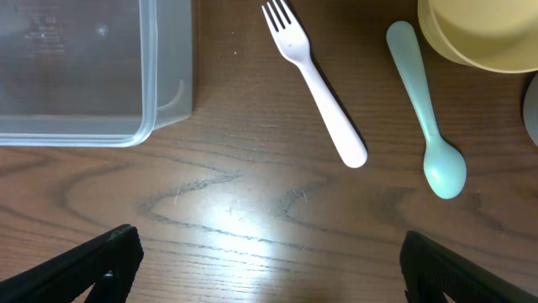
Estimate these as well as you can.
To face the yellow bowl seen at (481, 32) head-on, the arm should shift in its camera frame up.
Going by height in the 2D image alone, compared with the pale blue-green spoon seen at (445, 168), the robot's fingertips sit lower.
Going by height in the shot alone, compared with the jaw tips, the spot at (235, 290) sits lower.
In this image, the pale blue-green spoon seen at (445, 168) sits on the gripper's right.
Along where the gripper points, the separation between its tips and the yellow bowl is 7 inches.
